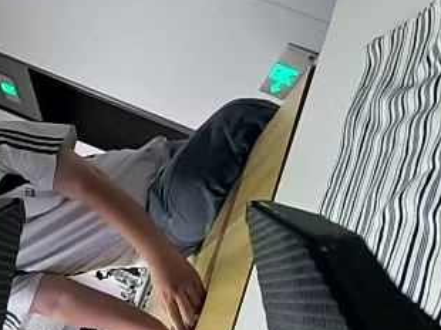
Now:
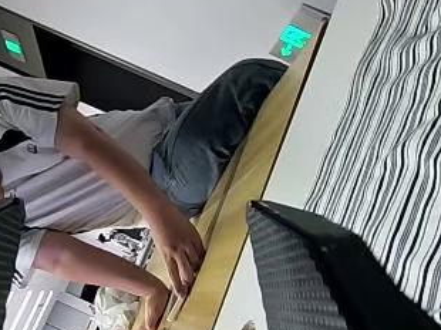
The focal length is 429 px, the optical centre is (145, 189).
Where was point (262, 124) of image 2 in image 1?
[256, 163]
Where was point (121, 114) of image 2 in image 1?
[118, 154]
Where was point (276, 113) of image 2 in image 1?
[270, 152]
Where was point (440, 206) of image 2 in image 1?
out of view
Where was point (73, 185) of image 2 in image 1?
[70, 227]
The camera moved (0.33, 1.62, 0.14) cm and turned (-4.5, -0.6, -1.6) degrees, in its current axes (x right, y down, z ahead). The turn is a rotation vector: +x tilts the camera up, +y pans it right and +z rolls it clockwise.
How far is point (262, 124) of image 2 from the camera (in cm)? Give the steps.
In image 1: (256, 163)
Lens distortion: small
Corrected for the turn = (256, 163) rotated by (4.5, 0.6, 1.6) degrees = (263, 132)
Disparity in y = 132 - 124 = 8 px, too small to triangulate
Depth ≈ 84.7 cm
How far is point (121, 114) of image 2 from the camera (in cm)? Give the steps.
In image 1: (118, 154)
Lens distortion: small
Corrected for the turn = (118, 154) rotated by (4.5, 0.6, 1.6) degrees = (124, 119)
Disparity in y = 119 - 114 = 5 px, too small to triangulate
Depth ≈ 118.0 cm
